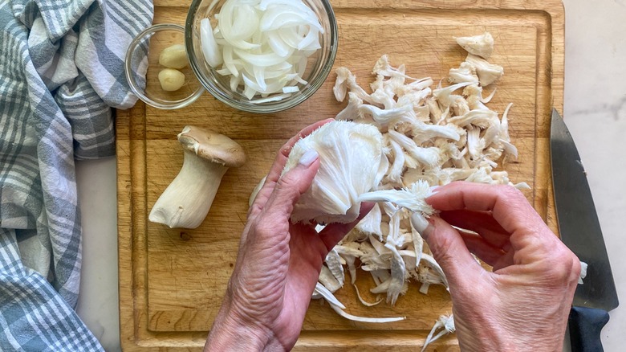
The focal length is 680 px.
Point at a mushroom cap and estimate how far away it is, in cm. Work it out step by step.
Position in the image: (212, 146)
Opposite edges: (178, 133), (245, 160)
Size in pixels = √((245 − 178)² + (160 − 133)²) = 72 px
Actual size ≈ 5.7 cm
Depth = focal length × actual size ÷ size in pixels = 680 × 5.7 ÷ 72 = 53.8 cm
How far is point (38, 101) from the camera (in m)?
0.550
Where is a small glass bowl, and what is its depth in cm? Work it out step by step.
Position in the image: (152, 67)
Opposite edges: (144, 30), (172, 108)
Size in pixels = √((172 − 144)² + (108 − 30)²) = 83 px
Actual size ≈ 6.9 cm
Depth = focal length × actual size ÷ size in pixels = 680 × 6.9 ÷ 83 = 56.5 cm
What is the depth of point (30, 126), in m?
0.567
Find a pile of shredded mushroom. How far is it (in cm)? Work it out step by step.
Position in the image: (416, 165)
Opposite edges: (353, 319), (471, 37)
Size in pixels = √((471 − 353)² + (319 − 37)²) = 306 px
Actual size ≈ 25.4 cm
Depth = focal length × actual size ÷ size in pixels = 680 × 25.4 ÷ 306 = 56.4 cm
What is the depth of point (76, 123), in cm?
56.7
